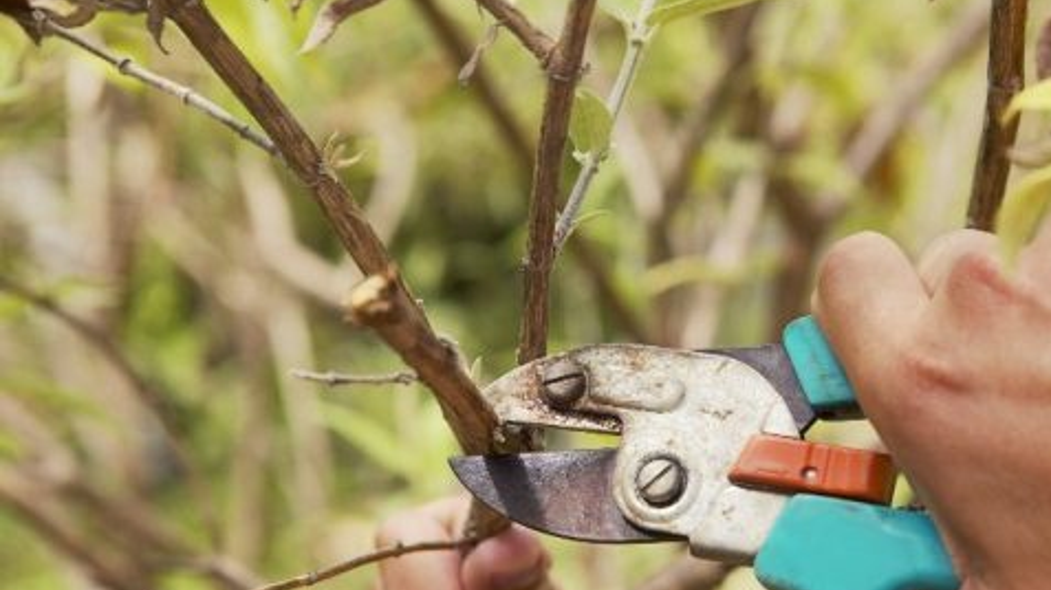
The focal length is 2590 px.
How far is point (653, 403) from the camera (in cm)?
66.7
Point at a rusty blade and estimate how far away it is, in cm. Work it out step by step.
Location: (554, 494)
Edges: (450, 463), (679, 538)
Apparent size = sqrt((679 - 450)**2 + (538 - 463)**2) = 241 px
True size ~ 6.2 cm
Distance = focal length * true size / apparent size = 2590 * 6.2 / 241 = 66.6 cm
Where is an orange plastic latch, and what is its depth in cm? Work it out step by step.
Location: (814, 470)
Edges: (737, 461), (893, 478)
Apparent size = sqrt((893 - 737)**2 + (478 - 461)**2) = 157 px
True size ~ 3.9 cm
Distance = focal length * true size / apparent size = 2590 * 3.9 / 157 = 64.3 cm
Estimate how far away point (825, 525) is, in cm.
63.1
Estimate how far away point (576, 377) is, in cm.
66.3
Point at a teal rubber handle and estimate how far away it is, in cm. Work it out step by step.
Location: (853, 555)
Edges: (761, 549), (952, 566)
Apparent size = sqrt((952 - 761)**2 + (566 - 549)**2) = 192 px
True size ~ 4.6 cm
Distance = focal length * true size / apparent size = 2590 * 4.6 / 192 = 62.1 cm
